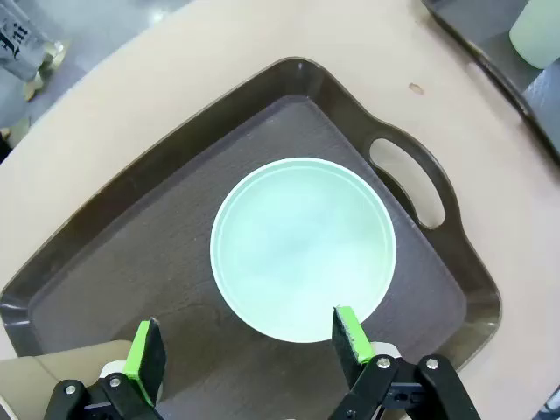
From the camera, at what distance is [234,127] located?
260mm

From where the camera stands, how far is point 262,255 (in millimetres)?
197

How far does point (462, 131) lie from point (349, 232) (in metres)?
0.169

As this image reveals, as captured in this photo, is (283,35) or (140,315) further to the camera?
(283,35)

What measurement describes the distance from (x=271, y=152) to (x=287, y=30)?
0.136 metres

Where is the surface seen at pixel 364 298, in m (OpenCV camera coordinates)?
(0.055, 0.050, 0.183)

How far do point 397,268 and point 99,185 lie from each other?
270 mm

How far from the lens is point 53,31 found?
1.339m

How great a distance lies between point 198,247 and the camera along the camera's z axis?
0.809ft

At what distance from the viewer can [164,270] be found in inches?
9.64

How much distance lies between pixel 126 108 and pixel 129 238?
0.417ft

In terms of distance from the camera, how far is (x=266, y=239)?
198 mm

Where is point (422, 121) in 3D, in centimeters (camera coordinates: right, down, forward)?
(13.5, -8.7, 25.8)

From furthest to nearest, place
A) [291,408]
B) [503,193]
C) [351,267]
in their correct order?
1. [503,193]
2. [291,408]
3. [351,267]

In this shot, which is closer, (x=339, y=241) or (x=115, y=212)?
(x=339, y=241)

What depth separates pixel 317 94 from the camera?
0.257 metres

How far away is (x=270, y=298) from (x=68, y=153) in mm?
249

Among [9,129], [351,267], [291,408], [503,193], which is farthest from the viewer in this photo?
[9,129]

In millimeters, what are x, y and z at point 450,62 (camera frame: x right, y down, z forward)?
(183, -160, 267)

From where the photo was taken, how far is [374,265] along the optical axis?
0.187m

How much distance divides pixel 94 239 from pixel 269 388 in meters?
0.195

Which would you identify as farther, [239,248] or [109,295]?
[109,295]

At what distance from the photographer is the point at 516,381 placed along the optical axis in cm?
21.3
